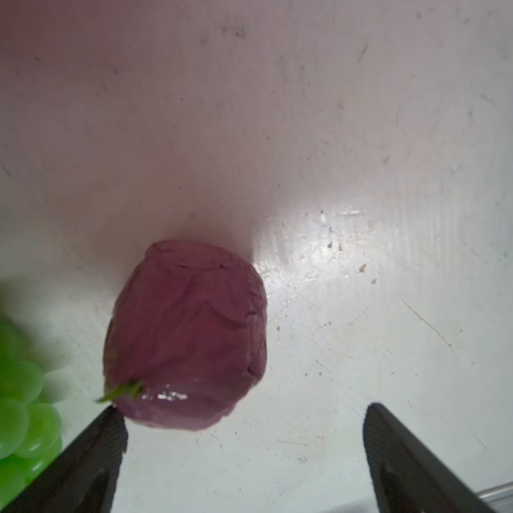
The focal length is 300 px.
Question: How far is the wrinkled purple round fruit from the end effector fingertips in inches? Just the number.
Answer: 1.2

